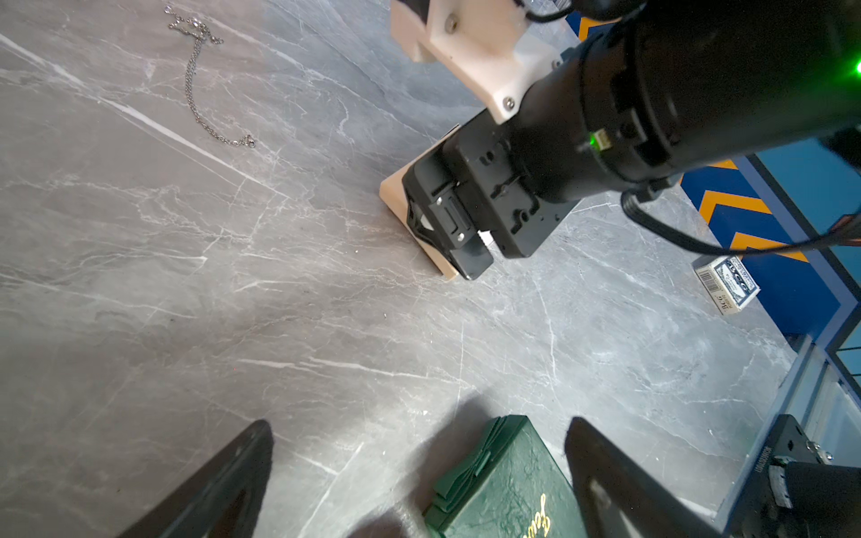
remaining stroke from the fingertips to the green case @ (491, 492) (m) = 0.038
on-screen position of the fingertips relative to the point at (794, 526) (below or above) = above
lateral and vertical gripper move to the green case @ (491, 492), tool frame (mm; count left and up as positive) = (-41, -102)
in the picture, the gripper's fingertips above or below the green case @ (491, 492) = above
